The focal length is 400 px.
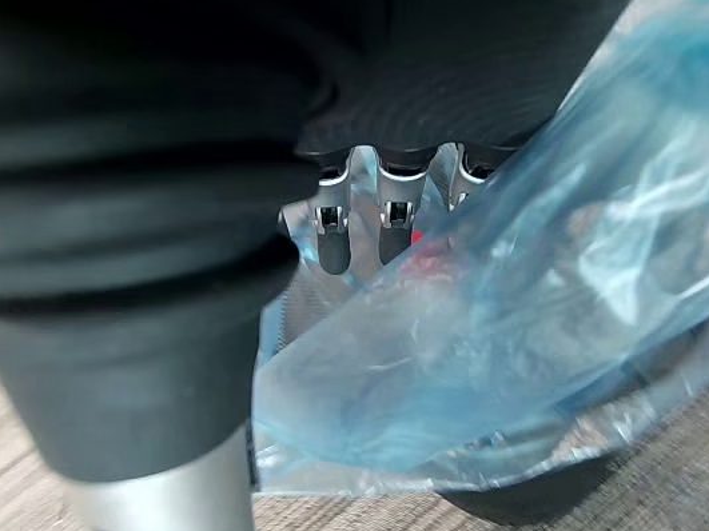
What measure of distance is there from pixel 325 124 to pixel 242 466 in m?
0.06

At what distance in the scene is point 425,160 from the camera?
0.397 feet

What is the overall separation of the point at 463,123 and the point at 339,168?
0.05 metres

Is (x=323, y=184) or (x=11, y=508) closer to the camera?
(x=323, y=184)

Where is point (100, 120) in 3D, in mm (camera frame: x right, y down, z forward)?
(-26, -15, 43)

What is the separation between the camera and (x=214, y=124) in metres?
0.05

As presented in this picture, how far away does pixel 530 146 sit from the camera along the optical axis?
0.11 metres

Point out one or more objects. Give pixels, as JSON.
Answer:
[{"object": "small dark round bin", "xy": [542, 491]}]

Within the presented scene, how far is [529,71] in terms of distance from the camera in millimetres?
68

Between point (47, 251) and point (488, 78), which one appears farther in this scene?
point (488, 78)

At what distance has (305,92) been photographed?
0.181 feet

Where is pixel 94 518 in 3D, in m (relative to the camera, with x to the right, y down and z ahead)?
(-0.041, 0.040, 0.064)

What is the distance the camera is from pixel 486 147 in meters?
0.10

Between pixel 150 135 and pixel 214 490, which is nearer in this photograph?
pixel 150 135

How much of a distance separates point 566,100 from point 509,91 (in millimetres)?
60

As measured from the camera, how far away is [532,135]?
0.10m

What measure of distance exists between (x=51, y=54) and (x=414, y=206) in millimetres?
119

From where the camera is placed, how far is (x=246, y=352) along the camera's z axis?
69 mm
